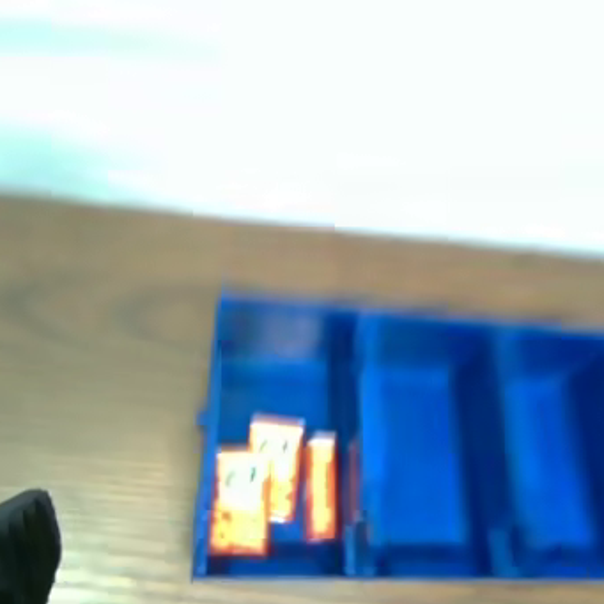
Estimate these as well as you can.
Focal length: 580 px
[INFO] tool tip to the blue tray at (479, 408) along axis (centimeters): 28.6
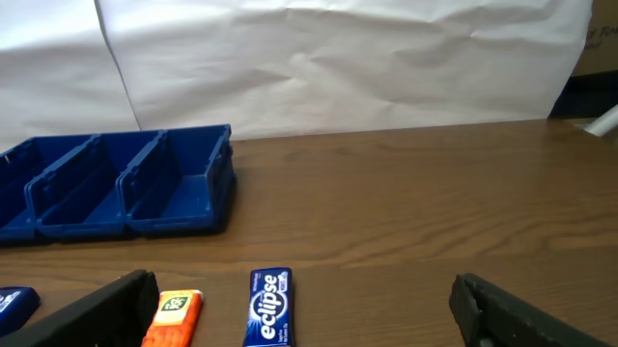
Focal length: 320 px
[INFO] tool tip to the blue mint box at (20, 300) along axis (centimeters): 11.8
